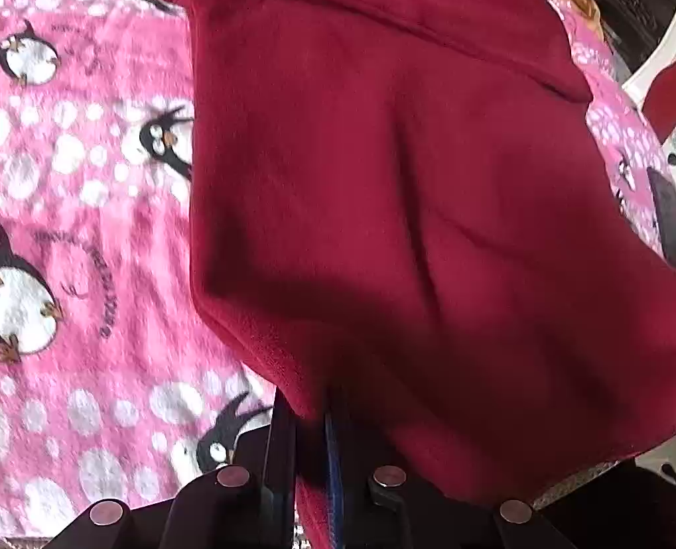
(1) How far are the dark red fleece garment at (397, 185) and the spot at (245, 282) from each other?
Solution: 94 millimetres
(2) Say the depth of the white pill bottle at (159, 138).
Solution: I don't see any white pill bottle in this image.
